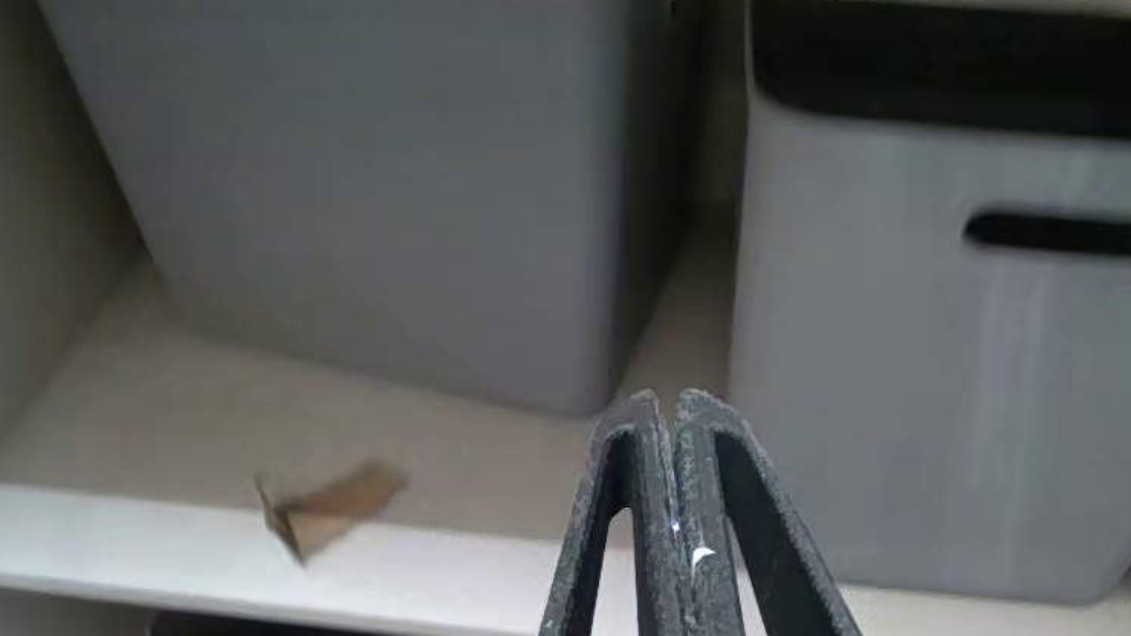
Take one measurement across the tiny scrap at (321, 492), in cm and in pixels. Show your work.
True size ≈ 7.6 cm
Opposite edges: (271, 527), (370, 460)
Size in the image = √((370 − 271)² + (527 − 460)²) = 120 px
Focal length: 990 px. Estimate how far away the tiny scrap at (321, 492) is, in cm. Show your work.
Distance = focal length × true size / size in the image = 990 × 7.6 / 120 = 62.7 cm
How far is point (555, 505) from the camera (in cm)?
62.0
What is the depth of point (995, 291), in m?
0.40
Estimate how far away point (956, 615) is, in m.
0.57
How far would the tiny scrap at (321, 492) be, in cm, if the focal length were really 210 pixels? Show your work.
Distance = focal length × true size / size in the image = 210 × 7.6 / 120 = 13.3 cm
